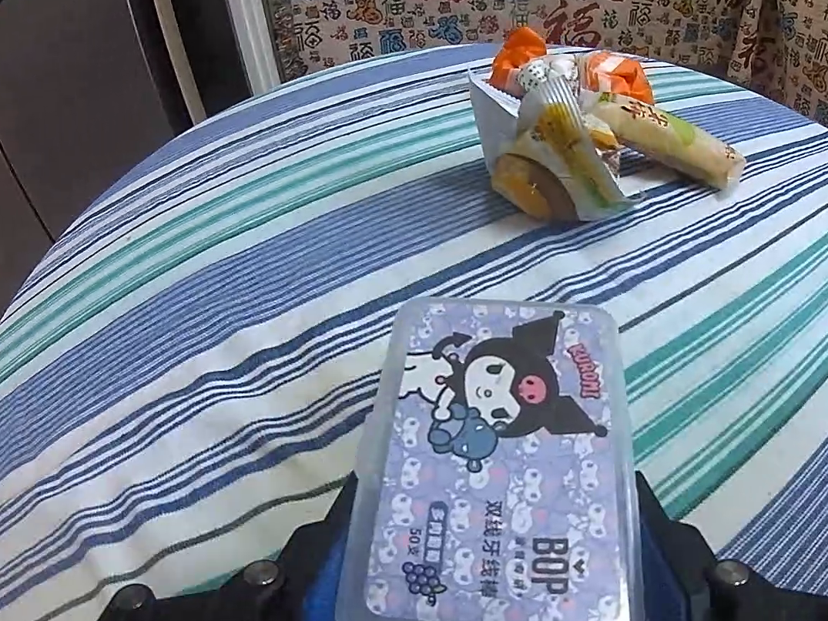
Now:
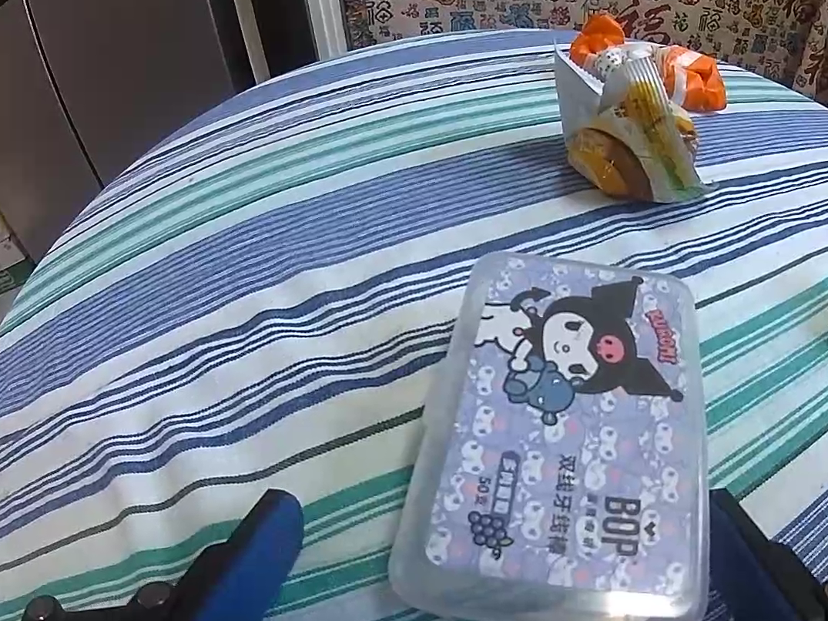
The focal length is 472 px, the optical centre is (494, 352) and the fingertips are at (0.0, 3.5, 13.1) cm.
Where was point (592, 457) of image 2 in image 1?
[518, 500]
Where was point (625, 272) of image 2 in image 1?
[547, 305]
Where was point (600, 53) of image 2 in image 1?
[522, 67]
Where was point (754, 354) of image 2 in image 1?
[690, 368]
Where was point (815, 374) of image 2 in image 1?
[757, 379]
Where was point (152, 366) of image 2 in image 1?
[107, 435]
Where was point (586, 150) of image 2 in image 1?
[508, 175]
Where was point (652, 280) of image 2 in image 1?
[574, 313]
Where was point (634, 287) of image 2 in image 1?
[555, 323]
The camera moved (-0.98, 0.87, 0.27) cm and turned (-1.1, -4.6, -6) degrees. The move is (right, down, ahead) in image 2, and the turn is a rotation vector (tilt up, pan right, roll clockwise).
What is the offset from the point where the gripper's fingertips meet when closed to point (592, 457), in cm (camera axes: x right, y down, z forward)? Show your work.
Match in image 1: (518, 500)
Lens distortion: small
Corrected for the turn = (518, 500) rotated by (1.1, 4.6, 6) degrees = (541, 495)
Parallax in x = 541 - 592 = -51 px
Pixels from centre = 541 - 494 = 47 px
Depth = (focal length * move right - pixels from centre * move ahead) / parallax = (472 * (-0.98) - 47 * 0.27) / (-51) = (-462.56 - 12.69) / (-51) = -475.25 / (-51) = 9.3 cm
Right of the camera = (x - centre x) * depth / focal length = (592 - 494) * 9.3 / 472 = 1.9 cm
Down from the camera = (y - centre y) * depth / focal length = (457 - 352) * 9.3 / 472 = 2.1 cm
Offset = (right, down, depth) - fingertips = (1.9, 2.1, 9.3) - (0.0, 3.5, 13.1) = (1.9, -1.4, -3.8) cm
Would closing now pinch that exact spot? no
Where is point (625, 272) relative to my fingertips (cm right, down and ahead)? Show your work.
Match in image 1: (547, 305)
Lens distortion: too large to triangulate
Depth ≈ 11.7 cm
Right of the camera ≈ 3.4 cm
Down from the camera ≈ -2.1 cm
Offset = (right, down, depth) - fingertips = (3.4, -2.1, 11.7) - (0.0, 3.5, 13.1) = (3.4, -5.6, -1.4) cm
Would closing now pinch that exact spot? no
